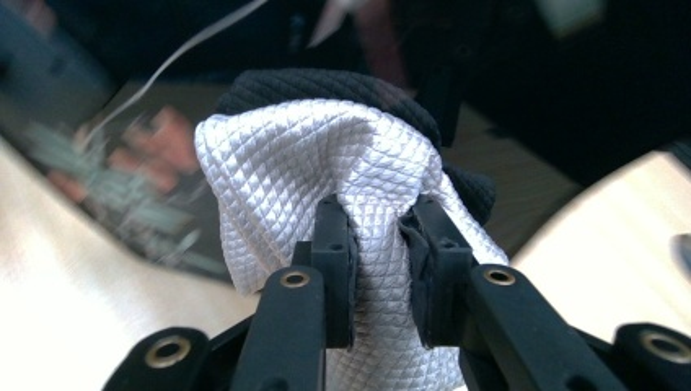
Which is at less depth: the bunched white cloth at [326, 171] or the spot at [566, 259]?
The bunched white cloth at [326, 171].
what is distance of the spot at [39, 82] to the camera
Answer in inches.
3.9 inches.
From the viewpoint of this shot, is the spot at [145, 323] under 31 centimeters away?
Yep.
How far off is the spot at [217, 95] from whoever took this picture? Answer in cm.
7.7 centimeters.
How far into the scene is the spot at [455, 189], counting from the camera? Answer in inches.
3.8 inches.
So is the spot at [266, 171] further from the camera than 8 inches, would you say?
Nope.
